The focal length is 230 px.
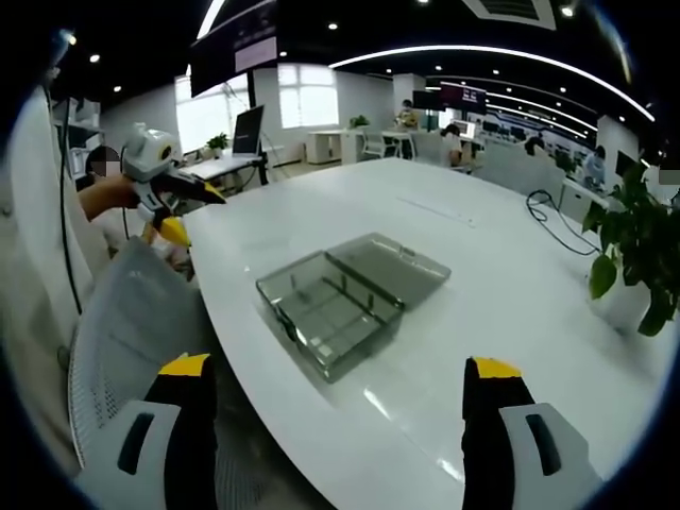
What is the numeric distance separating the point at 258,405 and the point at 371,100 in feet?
21.574

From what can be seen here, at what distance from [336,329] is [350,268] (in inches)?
3.40

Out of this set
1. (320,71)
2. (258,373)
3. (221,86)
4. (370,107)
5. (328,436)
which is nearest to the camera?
(328,436)

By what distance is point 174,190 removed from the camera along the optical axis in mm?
275

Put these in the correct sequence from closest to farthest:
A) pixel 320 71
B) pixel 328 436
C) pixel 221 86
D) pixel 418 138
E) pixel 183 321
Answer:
pixel 328 436
pixel 183 321
pixel 418 138
pixel 221 86
pixel 320 71

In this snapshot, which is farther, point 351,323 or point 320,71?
point 320,71

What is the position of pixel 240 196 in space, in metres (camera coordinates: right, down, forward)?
(-0.385, -0.246, 0.781)

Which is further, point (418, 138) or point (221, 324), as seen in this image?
point (418, 138)

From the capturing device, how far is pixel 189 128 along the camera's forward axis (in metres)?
3.085

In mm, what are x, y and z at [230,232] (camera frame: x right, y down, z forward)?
(-284, -72, 525)

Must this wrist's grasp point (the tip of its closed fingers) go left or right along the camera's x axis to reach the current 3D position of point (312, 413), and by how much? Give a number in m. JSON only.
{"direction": "left", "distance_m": 0.032}

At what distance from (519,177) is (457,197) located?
50.8 cm

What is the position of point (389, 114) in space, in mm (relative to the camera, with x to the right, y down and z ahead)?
(1409, -4238, 5438)

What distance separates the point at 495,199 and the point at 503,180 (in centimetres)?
31.2

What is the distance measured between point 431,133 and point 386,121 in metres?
4.582

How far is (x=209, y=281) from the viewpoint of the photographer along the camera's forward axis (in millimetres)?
366

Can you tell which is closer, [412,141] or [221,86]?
[412,141]

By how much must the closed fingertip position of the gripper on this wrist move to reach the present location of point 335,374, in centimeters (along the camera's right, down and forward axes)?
(-1.0, 6.4, 9.9)

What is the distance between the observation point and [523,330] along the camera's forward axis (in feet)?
0.769

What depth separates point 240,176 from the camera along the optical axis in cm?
239.7

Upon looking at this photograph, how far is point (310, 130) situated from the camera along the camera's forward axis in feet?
15.043

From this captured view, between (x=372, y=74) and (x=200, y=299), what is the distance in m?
6.722

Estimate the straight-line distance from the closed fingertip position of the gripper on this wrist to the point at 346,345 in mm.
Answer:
135

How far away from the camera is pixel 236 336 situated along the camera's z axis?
26.7cm

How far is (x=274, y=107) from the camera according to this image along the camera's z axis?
3.908m

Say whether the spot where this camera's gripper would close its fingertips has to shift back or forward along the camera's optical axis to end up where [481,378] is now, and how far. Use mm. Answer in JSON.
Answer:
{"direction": "back", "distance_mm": 51}

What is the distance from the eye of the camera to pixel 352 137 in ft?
11.564
